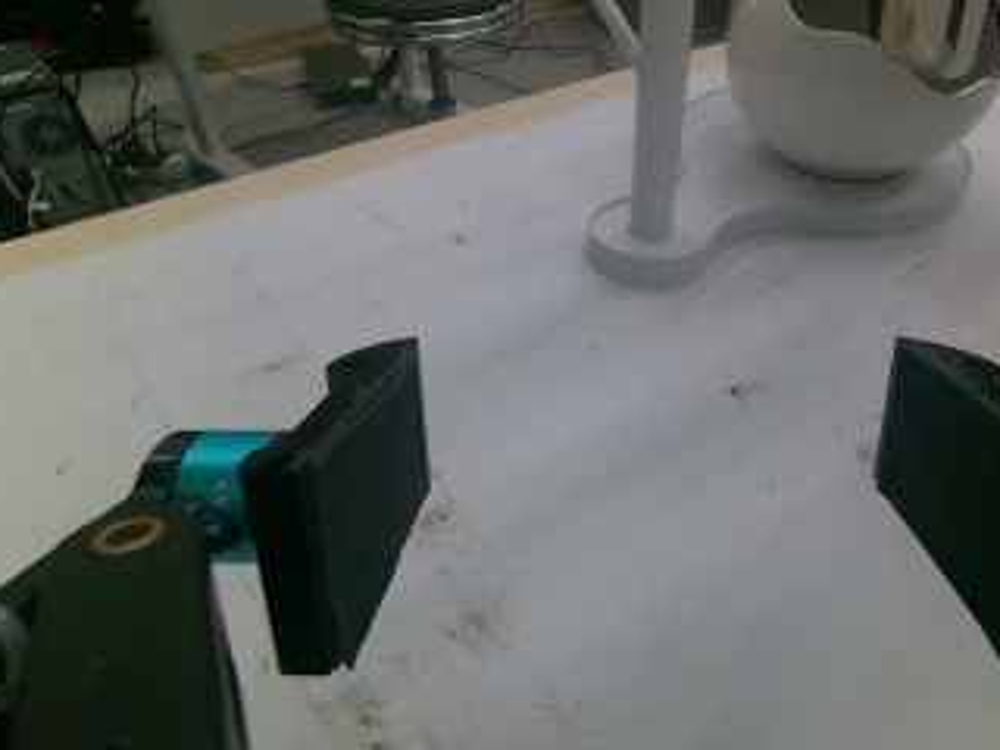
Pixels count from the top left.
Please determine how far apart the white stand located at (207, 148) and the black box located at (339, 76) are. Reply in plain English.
About 56.3 cm apart.

